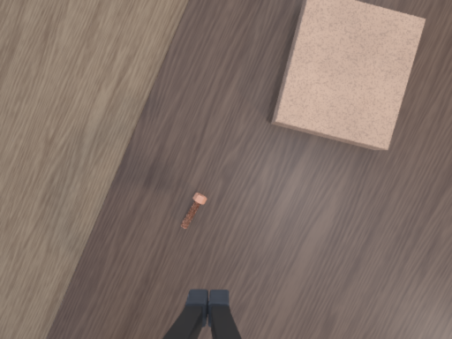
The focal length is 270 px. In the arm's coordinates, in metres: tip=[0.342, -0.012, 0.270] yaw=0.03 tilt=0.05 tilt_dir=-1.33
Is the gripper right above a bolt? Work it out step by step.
Bolt: pixel (193, 208)
Where the gripper would land: (219, 206)
Offset right in the image ≈ -0.035 m
Offset up in the image ≈ 0.000 m
Image right, in the arm's axes = (cos(yaw), sin(yaw)) = (cos(0.03), sin(0.03)) = (1.000, 0.030)
Image up, in the arm's axes = (-sin(yaw), cos(yaw)) = (-0.030, 1.000)
Move = offset right × image right + offset up × image up = -0.035 × (1.000, 0.030) + 0.000 × (-0.030, 1.000) = (-0.035, -0.001) m
New position = tip + move = (0.342, -0.012) + (-0.035, -0.001) = (0.307, -0.013) m
Length of the move = √((-0.035)² + (-0.001)²) = 0.035 m
Lined up (within 0.02 m)? 0.035 ≥ 0.02, so no
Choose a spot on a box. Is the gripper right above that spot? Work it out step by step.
Box: pixel (348, 71)
Where the gripper would land: (219, 206)
Offset right in the image ≈ 0.164 m
Offset up in the image ≈ 0.180 m
Image right, in the arm's axes = (cos(yaw), sin(yaw)) = (cos(0.03), sin(0.03)) = (1.000, 0.030)
Image up, in the arm's axes = (-sin(yaw), cos(yaw)) = (-0.030, 1.000)
Move = offset right × image right + offset up × image up = 0.164 × (1.000, 0.030) + 0.180 × (-0.030, 1.000) = (0.159, 0.185) m
New position = tip + move = (0.342, -0.012) + (0.159, 0.185) = (0.501, 0.173) m
Length of the move = √(0.159² + 0.185²) = 0.244 m
Lined up (within 0.02 m)? 0.244 ≥ 0.02, so no
